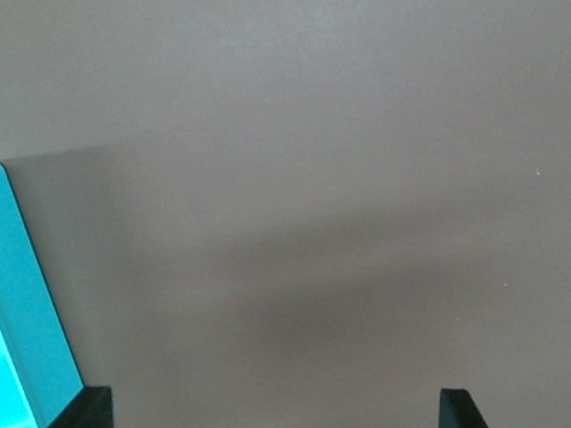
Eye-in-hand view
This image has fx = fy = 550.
Query: At what distance from the camera does point column 521, row 405 appear?
Result: 569 millimeters
Query: Give the 3D distance separating point column 53, row 105 and point column 489, row 233.
Result: 437 millimeters
Query: Please verify whether the lens is less than 690 millimeters from point column 7, row 24. Write 1 for yes and 0 for no.
Result: 1
Query: How much distance separates the camera from point column 88, row 84?
Result: 524 millimeters
Query: How far from the camera would you say point column 489, row 233 is?
Result: 530 millimeters
Query: What's the straight distance from point column 158, row 255 over to point column 54, row 333?
Result: 129 millimeters
